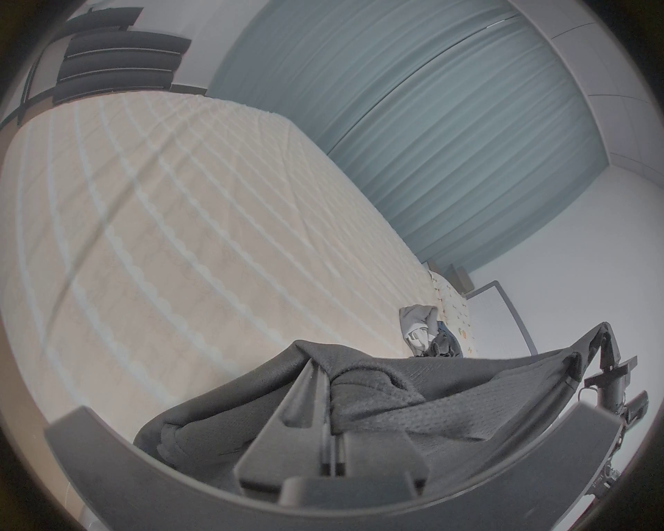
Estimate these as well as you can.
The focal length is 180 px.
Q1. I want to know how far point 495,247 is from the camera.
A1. 131.2 centimetres

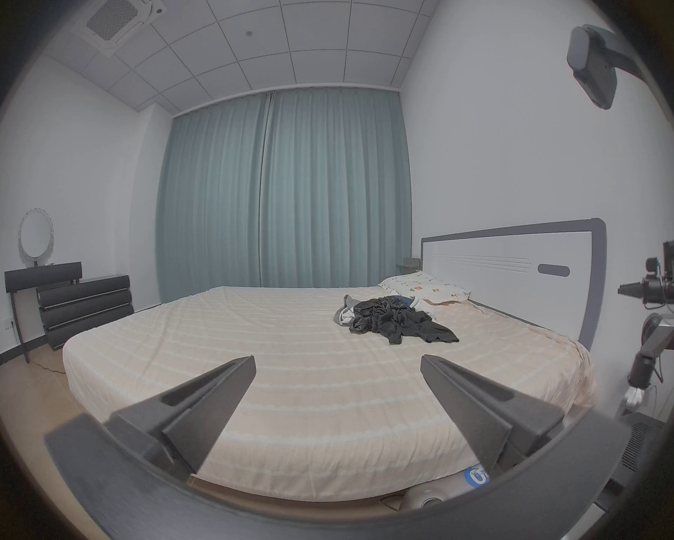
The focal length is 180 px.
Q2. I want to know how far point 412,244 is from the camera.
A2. 196.1 centimetres

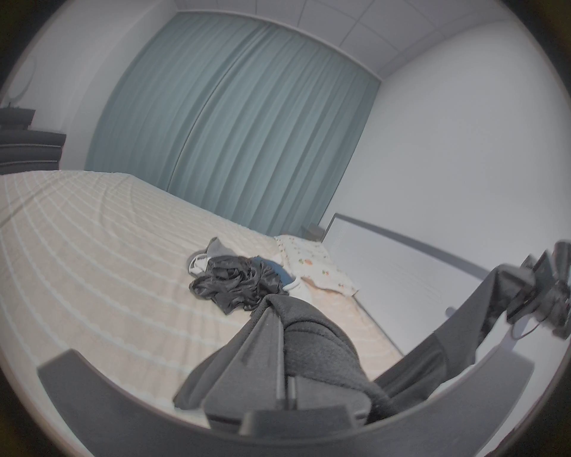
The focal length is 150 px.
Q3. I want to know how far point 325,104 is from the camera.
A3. 144.1 centimetres

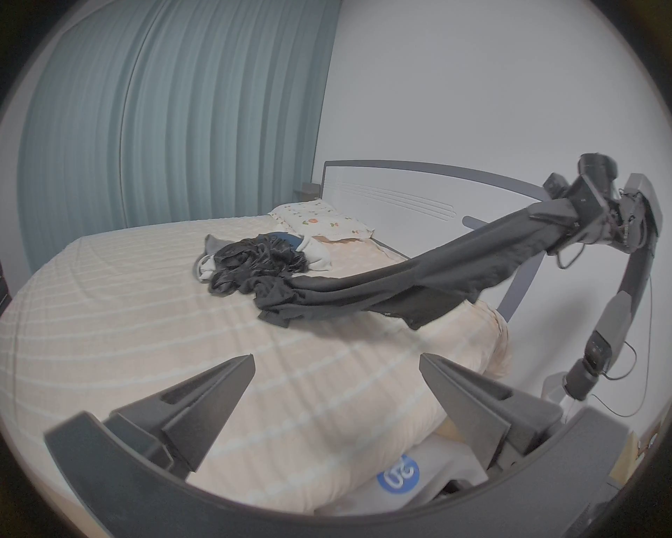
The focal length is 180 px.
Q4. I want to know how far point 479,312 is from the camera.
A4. 52.2 centimetres

